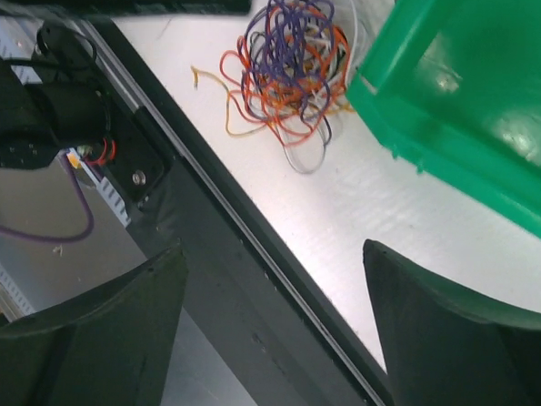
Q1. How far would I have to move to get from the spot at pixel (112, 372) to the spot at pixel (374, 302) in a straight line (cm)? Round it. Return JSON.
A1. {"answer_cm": 9}

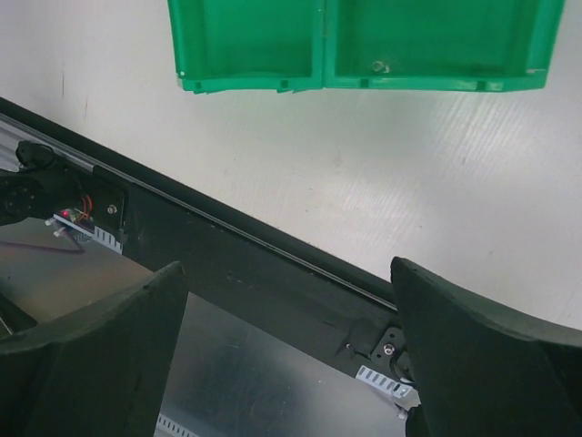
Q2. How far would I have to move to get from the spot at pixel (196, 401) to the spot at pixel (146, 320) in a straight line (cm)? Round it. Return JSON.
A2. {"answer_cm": 64}

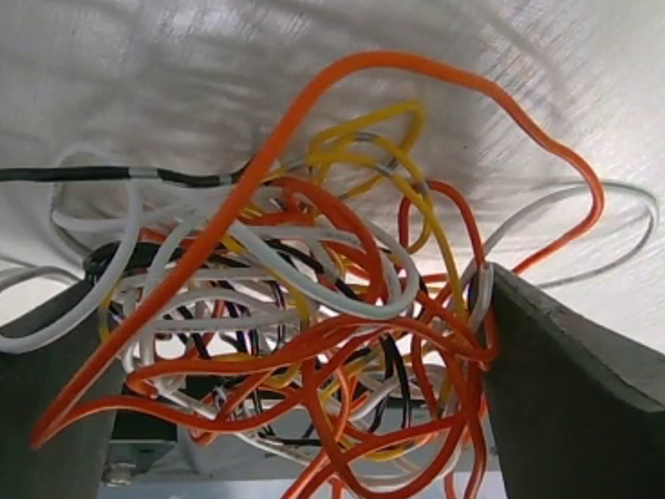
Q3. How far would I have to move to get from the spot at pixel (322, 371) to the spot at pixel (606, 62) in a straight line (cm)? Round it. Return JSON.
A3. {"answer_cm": 7}

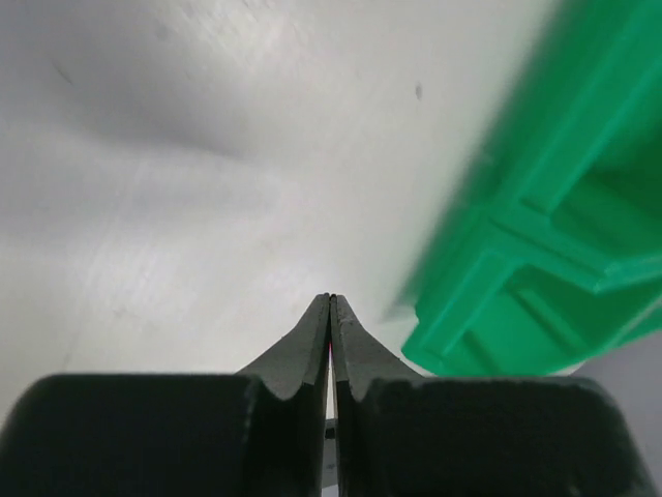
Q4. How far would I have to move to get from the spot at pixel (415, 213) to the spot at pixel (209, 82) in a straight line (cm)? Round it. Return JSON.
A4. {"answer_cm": 14}

